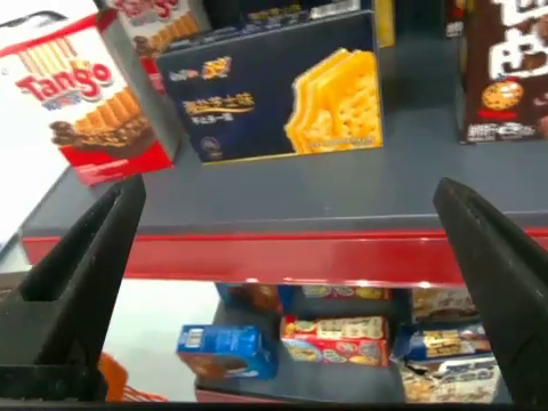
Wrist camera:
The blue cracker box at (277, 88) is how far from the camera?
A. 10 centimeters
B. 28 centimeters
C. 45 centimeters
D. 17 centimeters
B. 28 centimeters

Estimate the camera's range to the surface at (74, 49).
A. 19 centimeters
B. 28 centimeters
B. 28 centimeters

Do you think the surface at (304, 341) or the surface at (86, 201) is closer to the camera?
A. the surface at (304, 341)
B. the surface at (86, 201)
B. the surface at (86, 201)

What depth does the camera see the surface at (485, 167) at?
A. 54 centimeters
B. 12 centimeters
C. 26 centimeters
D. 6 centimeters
C. 26 centimeters

